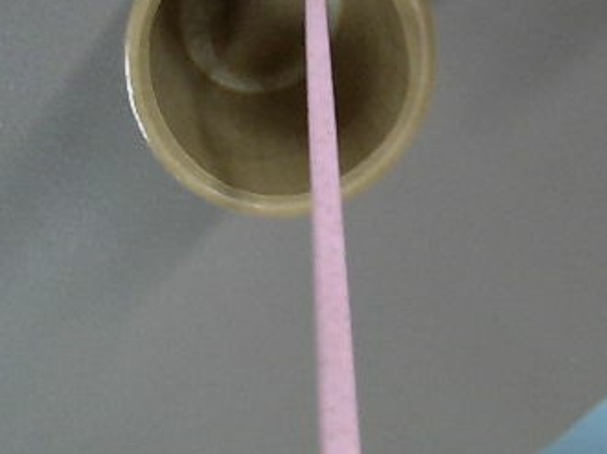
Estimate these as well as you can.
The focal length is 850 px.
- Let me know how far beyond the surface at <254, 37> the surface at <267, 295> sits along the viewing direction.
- Approximately 5.2 cm.
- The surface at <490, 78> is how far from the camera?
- Approximately 35.7 cm.
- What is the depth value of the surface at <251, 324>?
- Approximately 39.1 cm.
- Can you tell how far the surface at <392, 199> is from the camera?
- Approximately 37.3 cm.
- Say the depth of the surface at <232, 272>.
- Approximately 38.1 cm.
